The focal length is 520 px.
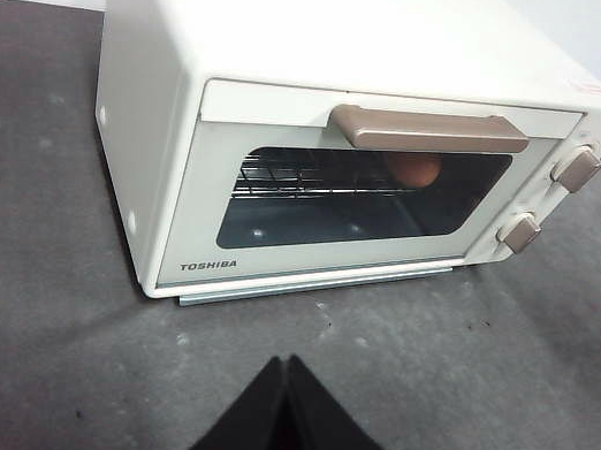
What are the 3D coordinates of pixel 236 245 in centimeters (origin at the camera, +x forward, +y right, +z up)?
(35.2, -4.3, -1.4)

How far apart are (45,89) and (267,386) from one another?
51.1 cm

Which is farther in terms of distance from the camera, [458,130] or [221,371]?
[221,371]

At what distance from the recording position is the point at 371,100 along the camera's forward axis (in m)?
0.295

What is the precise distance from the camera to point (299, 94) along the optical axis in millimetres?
272

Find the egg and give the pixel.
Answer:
(413, 170)

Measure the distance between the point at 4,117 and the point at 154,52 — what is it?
26.0 cm

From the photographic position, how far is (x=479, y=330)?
485mm

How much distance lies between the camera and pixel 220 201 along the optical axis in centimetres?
31.1

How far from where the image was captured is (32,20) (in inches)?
23.49

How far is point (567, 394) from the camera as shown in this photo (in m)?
0.466

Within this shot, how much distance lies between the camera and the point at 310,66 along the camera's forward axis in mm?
278

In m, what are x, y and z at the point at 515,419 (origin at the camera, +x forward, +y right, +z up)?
(0.424, 0.173, -0.158)

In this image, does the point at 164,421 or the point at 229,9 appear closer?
the point at 229,9

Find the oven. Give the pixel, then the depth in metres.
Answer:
(359,140), 0.278 metres

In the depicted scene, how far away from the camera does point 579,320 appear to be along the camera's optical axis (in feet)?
1.801

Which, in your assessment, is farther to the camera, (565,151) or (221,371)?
(565,151)

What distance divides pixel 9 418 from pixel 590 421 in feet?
1.471

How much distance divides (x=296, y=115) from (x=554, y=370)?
14.29 inches
